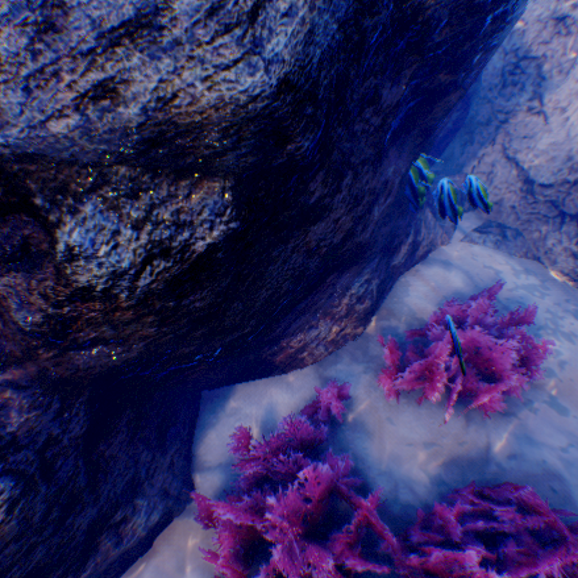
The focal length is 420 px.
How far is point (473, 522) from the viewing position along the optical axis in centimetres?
277

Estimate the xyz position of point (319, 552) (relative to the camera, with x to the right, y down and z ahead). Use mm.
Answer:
(198, 1733, 2780)

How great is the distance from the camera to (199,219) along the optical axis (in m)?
2.06

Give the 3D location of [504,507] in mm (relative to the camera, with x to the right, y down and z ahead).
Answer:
(1440, 1460, 2838)

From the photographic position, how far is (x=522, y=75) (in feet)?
17.2

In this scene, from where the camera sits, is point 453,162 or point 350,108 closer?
point 350,108

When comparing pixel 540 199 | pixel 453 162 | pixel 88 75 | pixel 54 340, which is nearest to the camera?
pixel 88 75

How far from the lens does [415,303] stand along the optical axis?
4.58 meters

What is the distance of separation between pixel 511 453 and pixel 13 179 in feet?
12.7

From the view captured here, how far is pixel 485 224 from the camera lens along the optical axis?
5788 millimetres

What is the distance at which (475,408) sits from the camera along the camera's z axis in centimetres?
371

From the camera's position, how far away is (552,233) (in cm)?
527

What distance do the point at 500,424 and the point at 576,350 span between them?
163 cm

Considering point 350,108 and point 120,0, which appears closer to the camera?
point 120,0

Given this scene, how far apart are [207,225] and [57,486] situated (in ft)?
6.31

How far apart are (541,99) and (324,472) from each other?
5.05 meters

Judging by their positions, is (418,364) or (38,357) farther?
(418,364)

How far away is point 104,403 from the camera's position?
119 inches

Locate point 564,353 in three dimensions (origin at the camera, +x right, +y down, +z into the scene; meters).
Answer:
(2.89, 0.68, 4.47)

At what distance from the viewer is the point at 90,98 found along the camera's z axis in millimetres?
1740

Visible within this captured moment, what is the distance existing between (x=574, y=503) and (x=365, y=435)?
163 cm

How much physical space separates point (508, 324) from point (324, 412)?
6.30ft

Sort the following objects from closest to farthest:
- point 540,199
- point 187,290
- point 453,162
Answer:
point 187,290
point 540,199
point 453,162
